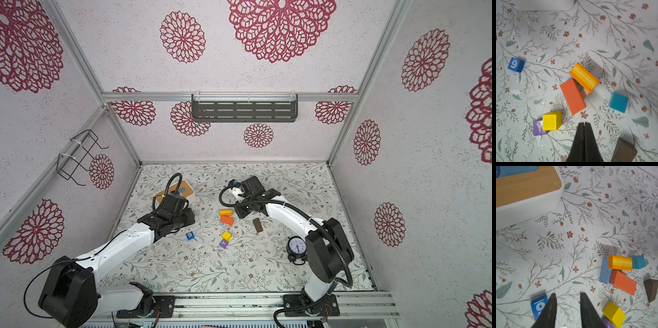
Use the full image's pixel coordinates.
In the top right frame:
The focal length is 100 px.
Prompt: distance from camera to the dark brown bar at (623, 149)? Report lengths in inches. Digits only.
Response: 7.0

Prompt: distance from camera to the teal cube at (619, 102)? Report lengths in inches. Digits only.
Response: 7.3

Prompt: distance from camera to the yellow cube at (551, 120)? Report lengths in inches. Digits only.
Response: 7.7

